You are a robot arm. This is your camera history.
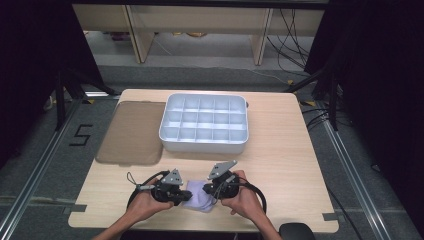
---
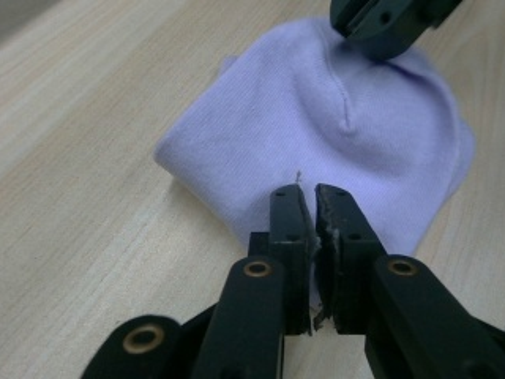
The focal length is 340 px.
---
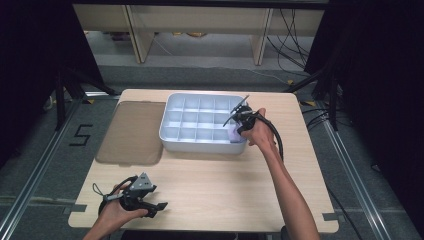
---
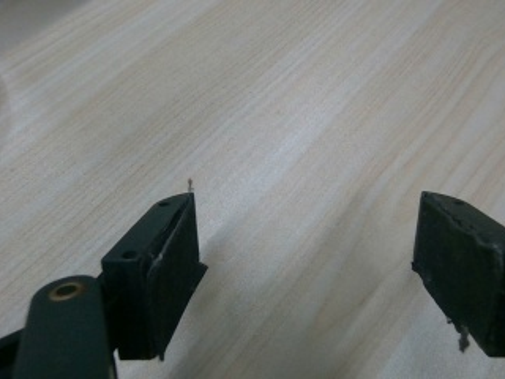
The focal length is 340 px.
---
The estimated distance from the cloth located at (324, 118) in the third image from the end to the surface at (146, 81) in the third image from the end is 81mm.
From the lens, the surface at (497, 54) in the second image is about 163mm away.
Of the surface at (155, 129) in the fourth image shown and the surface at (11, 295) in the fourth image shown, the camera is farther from the surface at (155, 129) in the fourth image shown.
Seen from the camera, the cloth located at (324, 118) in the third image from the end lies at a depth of 97mm.
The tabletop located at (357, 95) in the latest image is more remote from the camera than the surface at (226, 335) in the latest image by 36mm.
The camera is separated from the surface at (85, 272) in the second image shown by 109mm.
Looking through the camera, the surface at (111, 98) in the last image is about 142mm away.
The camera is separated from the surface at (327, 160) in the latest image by 130mm.
